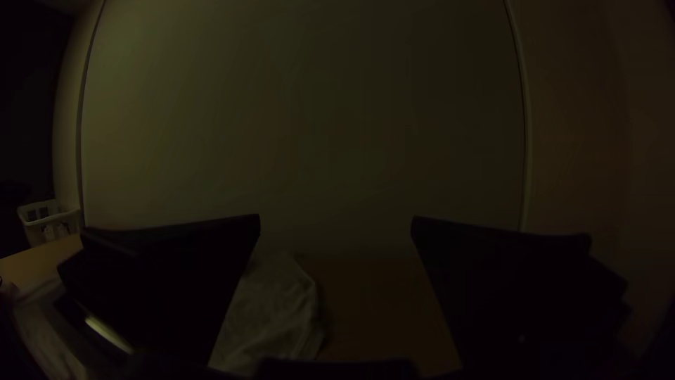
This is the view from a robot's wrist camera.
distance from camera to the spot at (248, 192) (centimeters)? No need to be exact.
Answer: 60
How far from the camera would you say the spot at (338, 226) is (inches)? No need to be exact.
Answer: 23
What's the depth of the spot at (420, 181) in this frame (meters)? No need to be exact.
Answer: 0.58
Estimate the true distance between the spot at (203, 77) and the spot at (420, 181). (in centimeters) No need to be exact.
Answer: 68
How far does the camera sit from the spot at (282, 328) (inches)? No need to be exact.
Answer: 12
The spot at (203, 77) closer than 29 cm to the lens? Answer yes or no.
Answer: no
